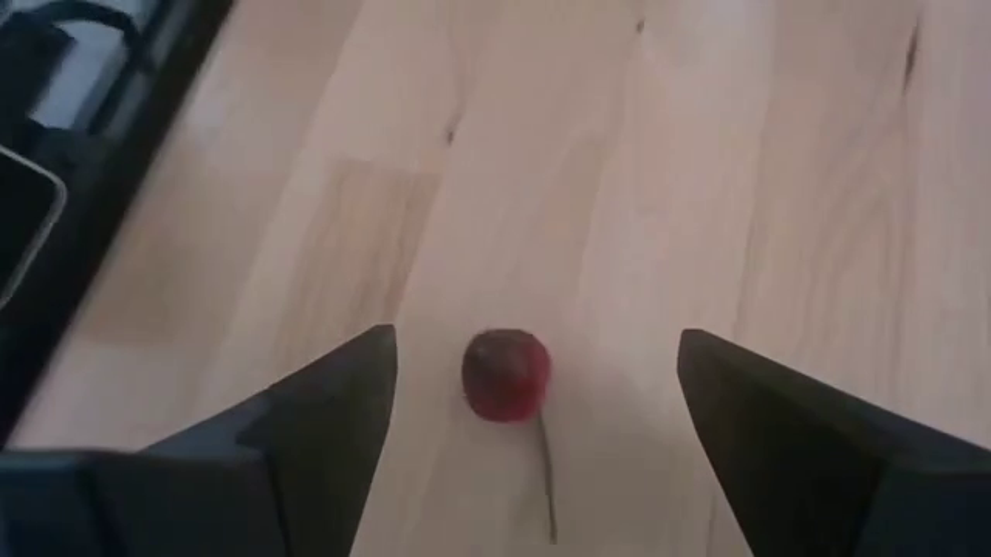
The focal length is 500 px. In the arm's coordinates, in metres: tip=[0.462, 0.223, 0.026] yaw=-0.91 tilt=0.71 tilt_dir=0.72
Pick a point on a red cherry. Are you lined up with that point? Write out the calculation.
Red cherry: at (505, 373)
Going straight down, the gripper lands at: (540, 369)
Error right in the image ≈ -0.008 m
Error up in the image ≈ -0.001 m
Image right, in the arm's axes = (cos(yaw), sin(yaw)) = (cos(-0.91), sin(-0.91)) = (0.614, -0.790)
Image up, in the arm's axes = (-sin(yaw), cos(yaw)) = (0.790, 0.614)
Move = error right · image right + error up · image up = -0.008 · (0.614, -0.790) + (-0.001) · (0.790, 0.614) = (-0.006, 0.006) m
Target = tip + move = (0.462, 0.223) + (-0.006, 0.006) = (0.456, 0.229) m
Length of the move = √((-0.006)² + 0.006²) = 0.008 m
Lined up (within 0.02 m)? 0.008 < 0.02, so yes
